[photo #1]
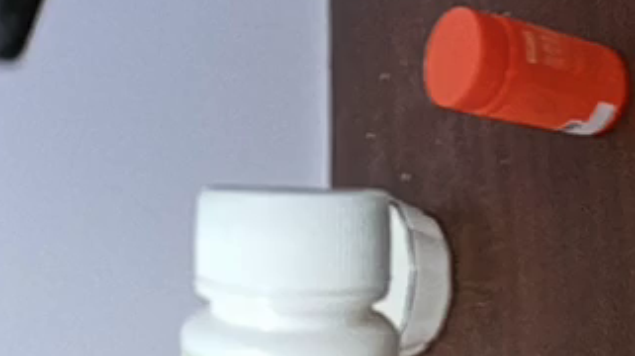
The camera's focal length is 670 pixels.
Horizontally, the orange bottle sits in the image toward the right.
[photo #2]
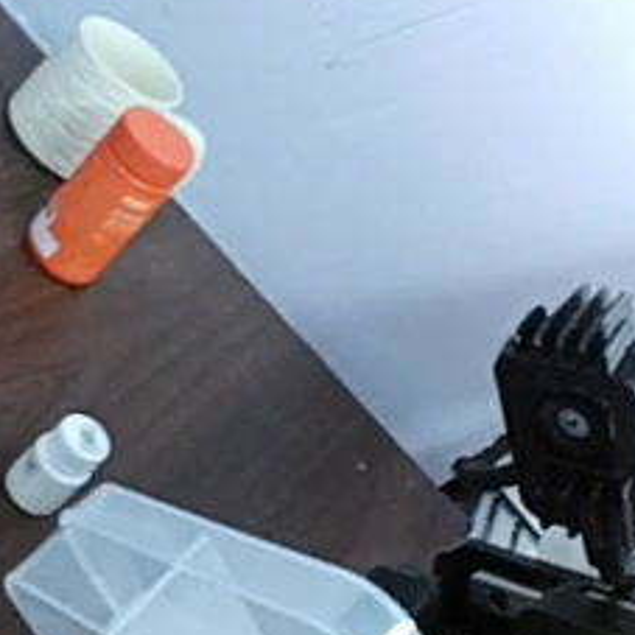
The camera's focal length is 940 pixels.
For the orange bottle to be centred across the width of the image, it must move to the right.
